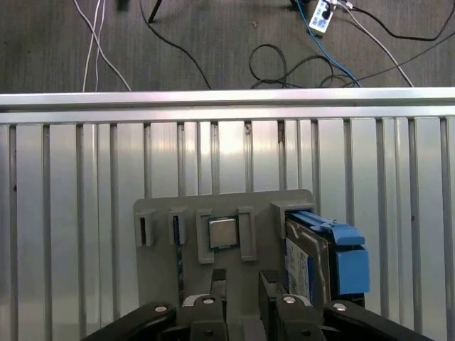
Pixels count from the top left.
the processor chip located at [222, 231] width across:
3.1 centimeters
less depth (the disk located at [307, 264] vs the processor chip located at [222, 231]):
the disk
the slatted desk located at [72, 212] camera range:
33.1 centimeters
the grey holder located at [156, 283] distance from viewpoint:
32.2 centimeters
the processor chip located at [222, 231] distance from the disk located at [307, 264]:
11.6 centimeters
